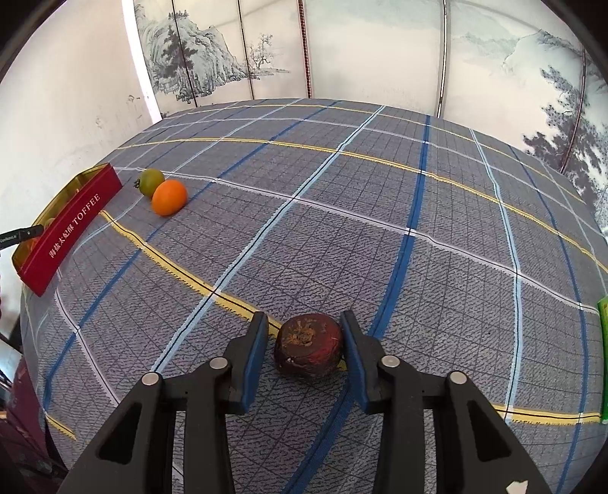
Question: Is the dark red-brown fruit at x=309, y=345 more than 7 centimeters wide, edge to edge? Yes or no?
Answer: no

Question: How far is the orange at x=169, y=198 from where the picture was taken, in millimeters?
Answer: The depth is 199 millimeters.

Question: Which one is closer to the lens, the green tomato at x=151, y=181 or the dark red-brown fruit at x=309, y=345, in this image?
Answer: The dark red-brown fruit is closest.

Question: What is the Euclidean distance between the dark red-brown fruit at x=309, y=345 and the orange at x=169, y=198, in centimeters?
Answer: Best guess: 19.5 centimeters.

